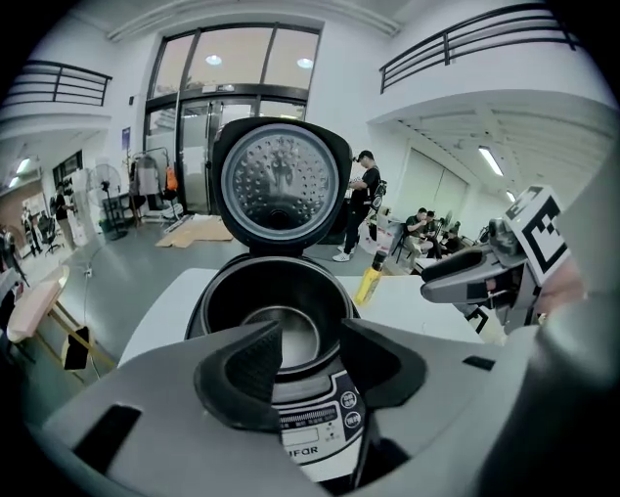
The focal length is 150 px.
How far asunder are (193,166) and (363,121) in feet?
11.421

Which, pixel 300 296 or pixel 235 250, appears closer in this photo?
pixel 300 296

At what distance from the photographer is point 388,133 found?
2.391m

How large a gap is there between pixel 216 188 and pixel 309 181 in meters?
0.180

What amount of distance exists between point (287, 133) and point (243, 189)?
13.2 cm

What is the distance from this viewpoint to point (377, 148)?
8.299ft

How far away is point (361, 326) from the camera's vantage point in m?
0.082

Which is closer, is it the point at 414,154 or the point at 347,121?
the point at 347,121

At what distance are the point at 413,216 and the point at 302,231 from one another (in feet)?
11.188

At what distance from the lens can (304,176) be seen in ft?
0.896

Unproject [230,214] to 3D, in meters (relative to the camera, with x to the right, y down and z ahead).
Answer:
(-0.162, -0.069, 0.276)

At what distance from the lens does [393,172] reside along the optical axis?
9.308 ft

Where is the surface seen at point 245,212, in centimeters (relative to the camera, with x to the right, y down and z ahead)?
(-13.4, -7.5, 29.1)

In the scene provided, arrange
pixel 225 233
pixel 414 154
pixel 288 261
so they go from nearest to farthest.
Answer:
1. pixel 288 261
2. pixel 225 233
3. pixel 414 154

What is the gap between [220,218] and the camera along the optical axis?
2.776 meters

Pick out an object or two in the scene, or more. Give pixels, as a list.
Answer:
- control panel [313,417]

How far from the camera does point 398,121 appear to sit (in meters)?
2.268

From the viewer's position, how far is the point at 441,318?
451 millimetres
